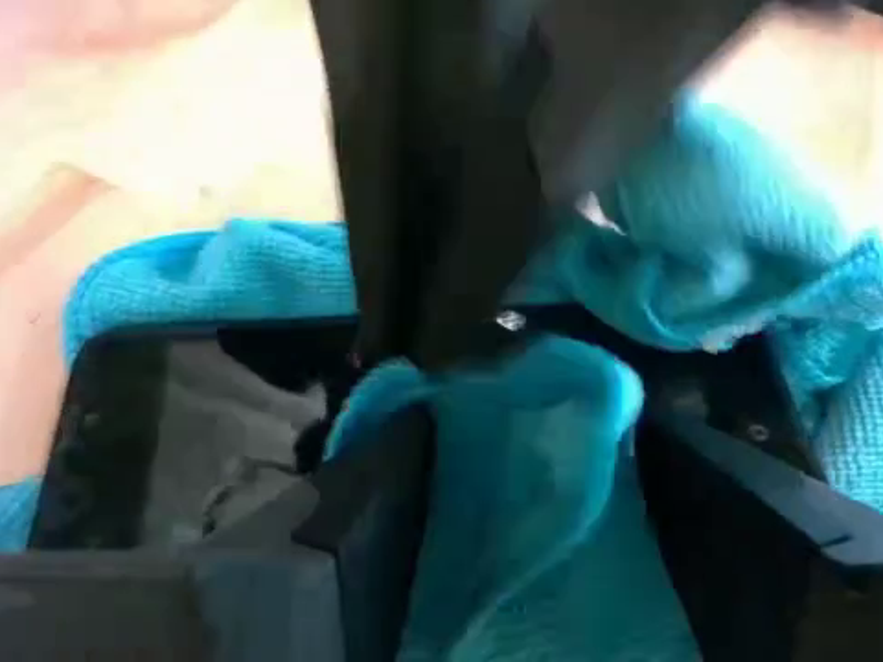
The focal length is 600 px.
Tell me if the tool tip is pointed at the cloth at pixel (723, 260) with no more than 22 millimetres of miss. Yes or no? No.
